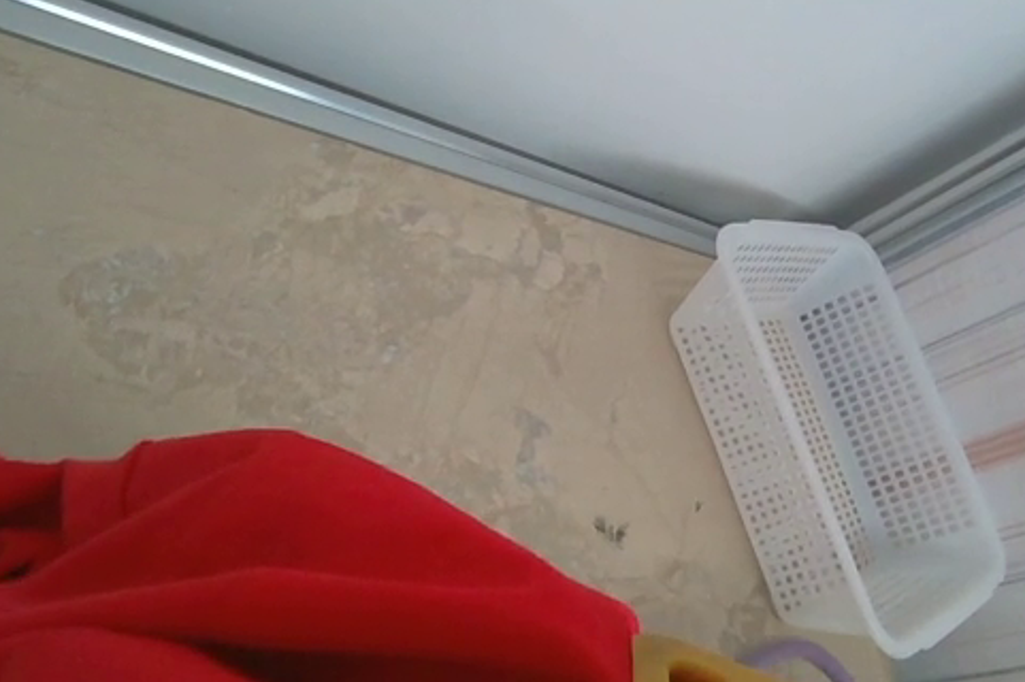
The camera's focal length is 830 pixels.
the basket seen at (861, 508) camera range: 31.9 in
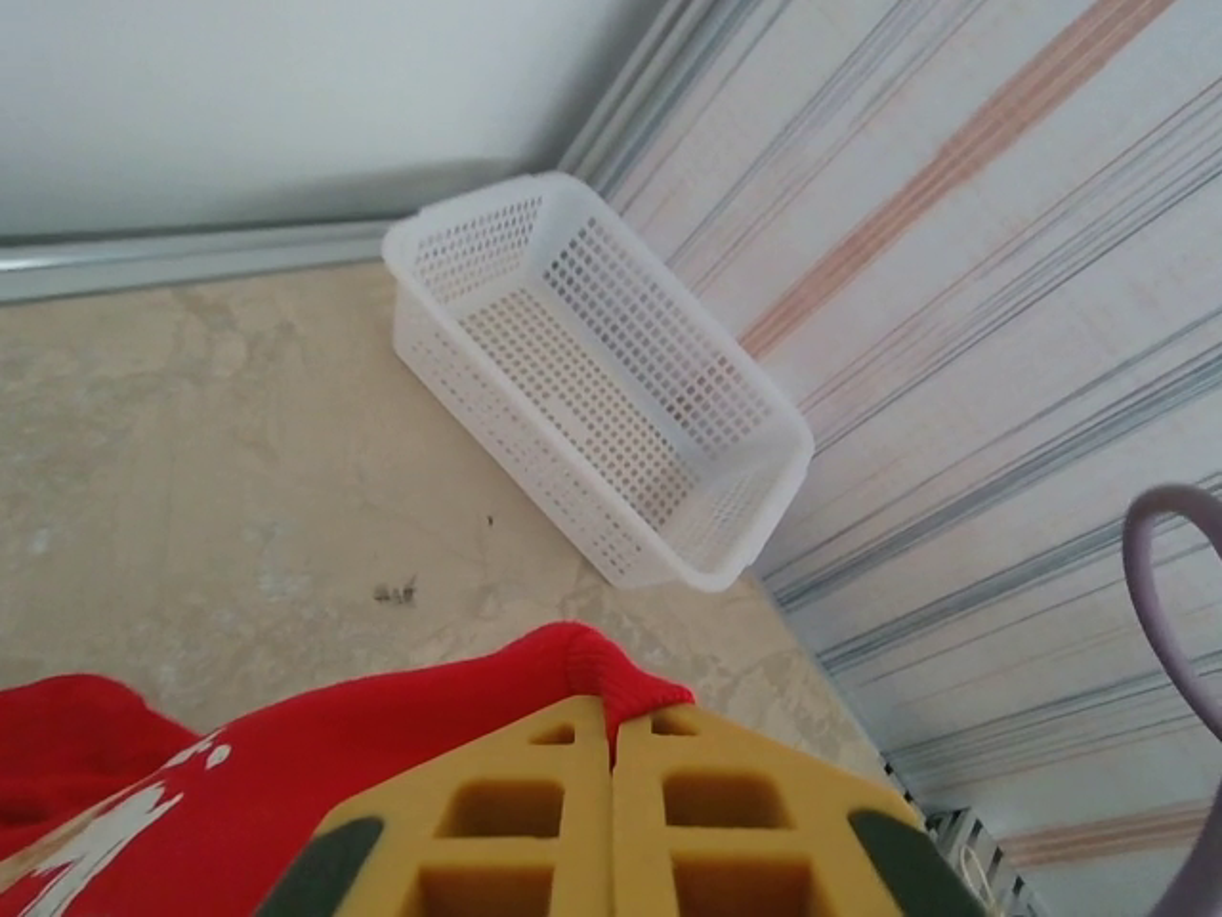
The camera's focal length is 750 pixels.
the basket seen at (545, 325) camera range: 28.2 in
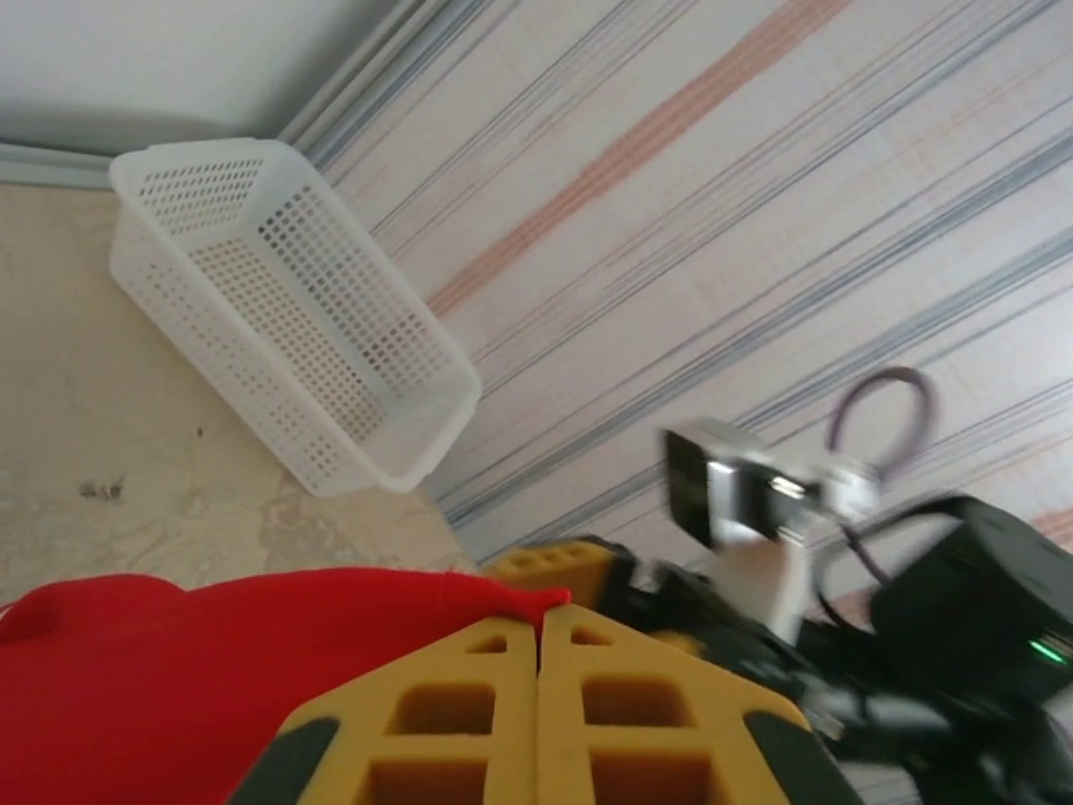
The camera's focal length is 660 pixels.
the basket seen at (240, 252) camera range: 27.6 in
